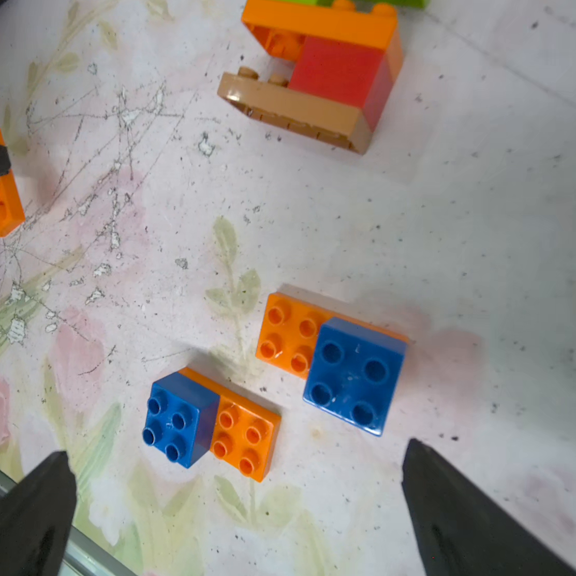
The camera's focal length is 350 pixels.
Do you agree or disagree: the gripper isn't to the right of the blue square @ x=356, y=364 in the wrist camera image. agree
Moving the center of a region of interest from the blue square over to the orange oblong brick @ x=246, y=430, is the horizontal move to the right or left? left
